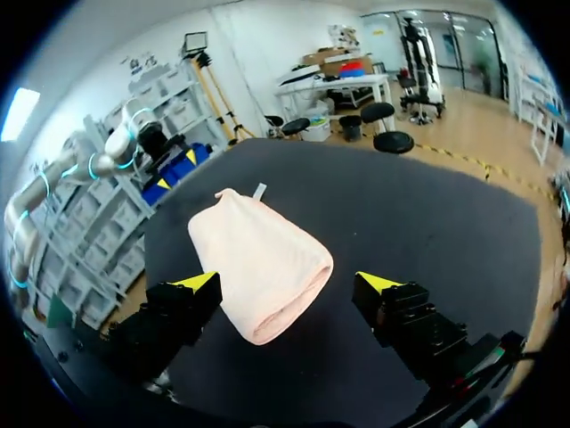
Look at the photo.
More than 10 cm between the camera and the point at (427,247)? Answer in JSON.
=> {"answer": true}
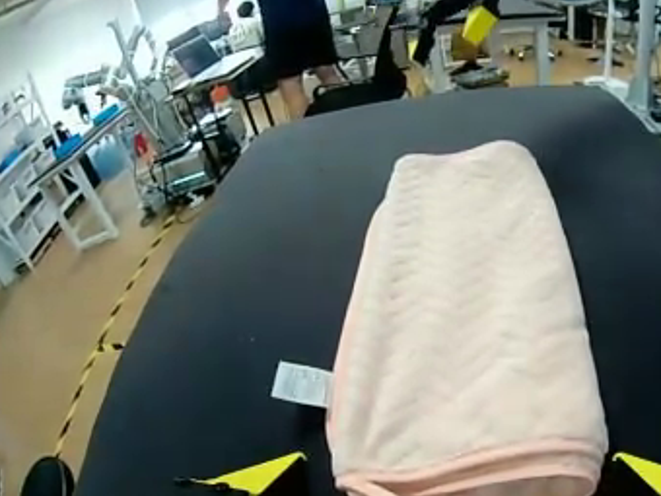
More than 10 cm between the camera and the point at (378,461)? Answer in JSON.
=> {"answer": true}
